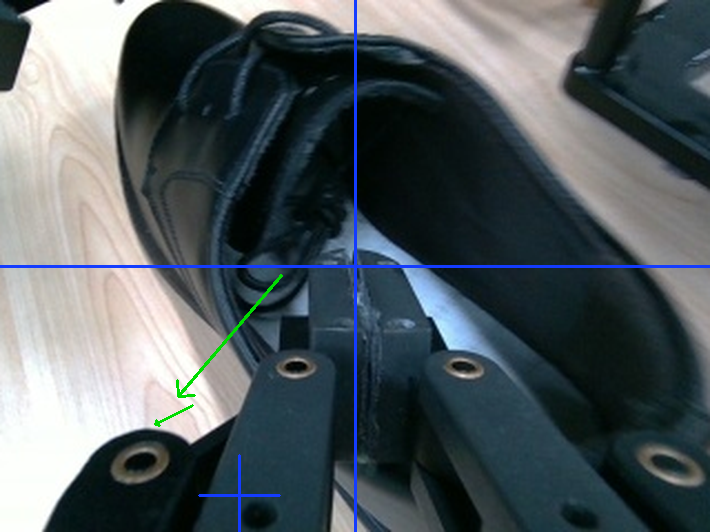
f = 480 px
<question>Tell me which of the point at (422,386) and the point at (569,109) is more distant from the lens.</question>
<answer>point at (569,109)</answer>
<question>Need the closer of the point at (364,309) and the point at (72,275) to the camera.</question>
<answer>point at (364,309)</answer>
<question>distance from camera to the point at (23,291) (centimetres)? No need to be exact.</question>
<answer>21</answer>
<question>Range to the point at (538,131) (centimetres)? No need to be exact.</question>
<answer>23</answer>
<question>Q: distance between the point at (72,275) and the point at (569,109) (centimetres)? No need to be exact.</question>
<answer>24</answer>
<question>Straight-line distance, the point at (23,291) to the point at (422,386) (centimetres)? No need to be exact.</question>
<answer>21</answer>
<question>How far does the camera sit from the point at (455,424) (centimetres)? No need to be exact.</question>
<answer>6</answer>
